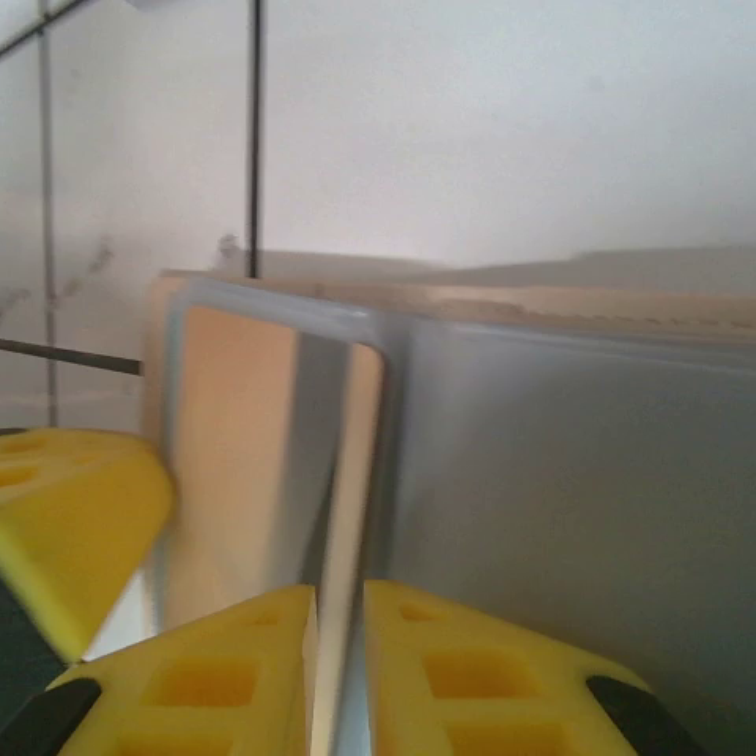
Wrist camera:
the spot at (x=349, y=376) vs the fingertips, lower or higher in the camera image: Higher
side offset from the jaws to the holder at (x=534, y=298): Right: 2.7 centimeters
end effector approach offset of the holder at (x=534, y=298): 1.6 centimeters
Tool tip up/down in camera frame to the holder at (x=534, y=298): Up
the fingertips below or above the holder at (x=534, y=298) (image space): Below
